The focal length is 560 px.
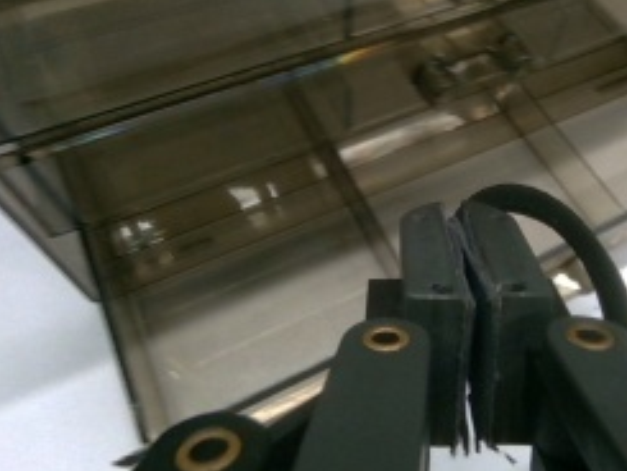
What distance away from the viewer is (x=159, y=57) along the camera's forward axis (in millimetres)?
113

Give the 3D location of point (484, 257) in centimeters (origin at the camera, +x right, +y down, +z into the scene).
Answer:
(2.7, 0.3, 8.5)

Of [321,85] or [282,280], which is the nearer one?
[321,85]

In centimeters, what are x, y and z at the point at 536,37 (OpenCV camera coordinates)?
(6.5, -5.9, 15.4)

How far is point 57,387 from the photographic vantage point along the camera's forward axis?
0.163m

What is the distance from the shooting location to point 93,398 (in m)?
0.161

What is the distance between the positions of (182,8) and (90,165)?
4.2 centimetres

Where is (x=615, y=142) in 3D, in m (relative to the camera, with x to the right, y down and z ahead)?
(0.116, -0.036, 0.197)

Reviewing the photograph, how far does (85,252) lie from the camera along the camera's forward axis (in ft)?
0.502

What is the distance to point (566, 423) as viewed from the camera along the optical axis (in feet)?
0.205

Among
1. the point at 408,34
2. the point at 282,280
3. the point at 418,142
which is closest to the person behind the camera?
the point at 408,34

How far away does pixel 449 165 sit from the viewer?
194mm

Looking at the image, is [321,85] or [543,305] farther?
[321,85]

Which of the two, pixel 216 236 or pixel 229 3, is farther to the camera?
pixel 216 236

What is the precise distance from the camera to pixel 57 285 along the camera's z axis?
0.178 m

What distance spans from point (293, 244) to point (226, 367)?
0.043 metres

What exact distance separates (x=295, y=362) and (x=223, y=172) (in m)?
0.057

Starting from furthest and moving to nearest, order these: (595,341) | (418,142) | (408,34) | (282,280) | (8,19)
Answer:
(418,142) > (282,280) > (408,34) > (8,19) > (595,341)

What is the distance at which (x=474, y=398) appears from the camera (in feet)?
0.272

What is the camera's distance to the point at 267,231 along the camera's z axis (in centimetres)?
18.3

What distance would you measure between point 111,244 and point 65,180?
0.163ft

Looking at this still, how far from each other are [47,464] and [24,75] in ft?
0.330

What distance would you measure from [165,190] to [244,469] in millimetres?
99
